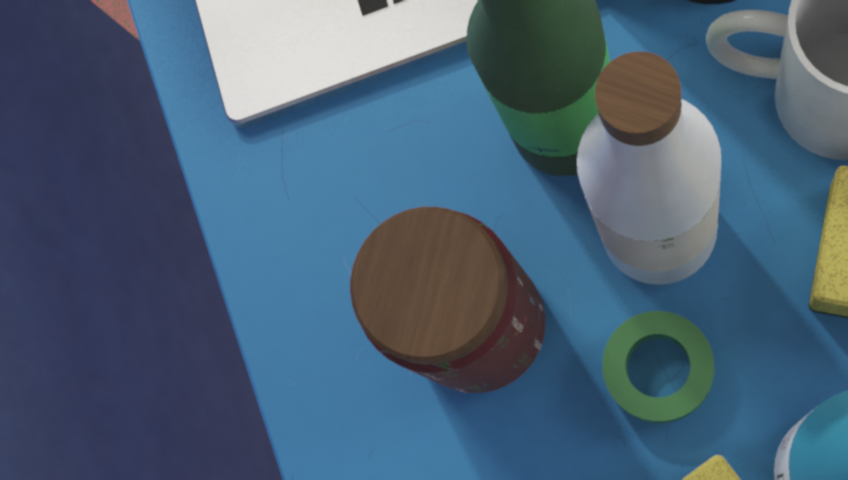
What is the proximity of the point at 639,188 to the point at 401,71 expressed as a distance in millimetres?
245

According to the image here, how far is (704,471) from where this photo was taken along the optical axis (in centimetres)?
61.0

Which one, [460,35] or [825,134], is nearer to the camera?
[825,134]

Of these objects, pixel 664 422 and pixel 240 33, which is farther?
pixel 240 33

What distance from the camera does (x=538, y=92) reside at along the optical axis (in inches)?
21.55

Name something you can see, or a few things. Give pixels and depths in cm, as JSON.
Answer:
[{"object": "mug", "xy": [798, 81], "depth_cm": 58.4}, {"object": "jar", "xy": [447, 300], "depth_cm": 54.5}]

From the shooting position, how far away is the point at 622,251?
59.5cm

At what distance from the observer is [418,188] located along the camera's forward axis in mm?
699

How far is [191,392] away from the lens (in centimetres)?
104.7

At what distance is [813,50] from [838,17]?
2.8cm

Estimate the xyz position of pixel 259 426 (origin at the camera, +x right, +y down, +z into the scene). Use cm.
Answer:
(-15.4, 17.4, 118.5)

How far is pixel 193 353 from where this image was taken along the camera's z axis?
42.90 inches

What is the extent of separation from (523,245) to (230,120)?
182 millimetres

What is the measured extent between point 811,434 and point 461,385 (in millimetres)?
185

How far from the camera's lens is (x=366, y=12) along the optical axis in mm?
712

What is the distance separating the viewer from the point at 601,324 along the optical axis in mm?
663

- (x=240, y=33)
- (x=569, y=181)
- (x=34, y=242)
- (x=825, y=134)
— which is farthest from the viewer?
(x=34, y=242)

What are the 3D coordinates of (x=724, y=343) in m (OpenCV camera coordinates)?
(0.154, 0.053, 0.648)
